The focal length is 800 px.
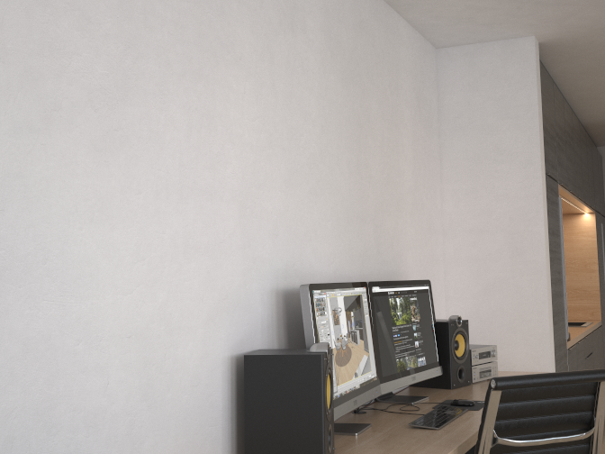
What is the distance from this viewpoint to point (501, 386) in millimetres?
2403

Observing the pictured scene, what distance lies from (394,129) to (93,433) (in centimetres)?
253

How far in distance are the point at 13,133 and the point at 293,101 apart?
1416 mm

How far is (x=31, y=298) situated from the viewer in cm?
176

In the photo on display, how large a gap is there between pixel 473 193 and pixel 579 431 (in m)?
2.29

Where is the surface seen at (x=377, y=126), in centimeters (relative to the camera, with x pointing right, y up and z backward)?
(36, 48, -382)

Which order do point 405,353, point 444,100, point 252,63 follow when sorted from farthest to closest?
point 444,100, point 405,353, point 252,63

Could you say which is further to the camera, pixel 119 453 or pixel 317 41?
pixel 317 41

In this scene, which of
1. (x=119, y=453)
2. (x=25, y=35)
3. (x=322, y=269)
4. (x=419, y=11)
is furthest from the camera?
(x=419, y=11)

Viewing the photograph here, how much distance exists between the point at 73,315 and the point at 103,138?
44cm

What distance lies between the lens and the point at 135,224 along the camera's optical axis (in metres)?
2.10

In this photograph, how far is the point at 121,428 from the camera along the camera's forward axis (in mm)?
2022

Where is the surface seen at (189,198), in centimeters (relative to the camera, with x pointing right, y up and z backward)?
(-33, 8, -233)

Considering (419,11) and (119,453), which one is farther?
(419,11)

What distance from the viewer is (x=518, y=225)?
4598 mm

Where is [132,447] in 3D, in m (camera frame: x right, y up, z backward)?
(-0.42, -0.55, -2.06)

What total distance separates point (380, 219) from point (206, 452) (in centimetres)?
172

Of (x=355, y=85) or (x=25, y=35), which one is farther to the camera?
(x=355, y=85)

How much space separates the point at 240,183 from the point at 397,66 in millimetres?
1835

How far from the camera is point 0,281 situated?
169 cm

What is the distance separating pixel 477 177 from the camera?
472 cm

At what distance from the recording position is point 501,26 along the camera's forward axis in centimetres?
443

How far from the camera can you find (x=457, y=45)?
189 inches
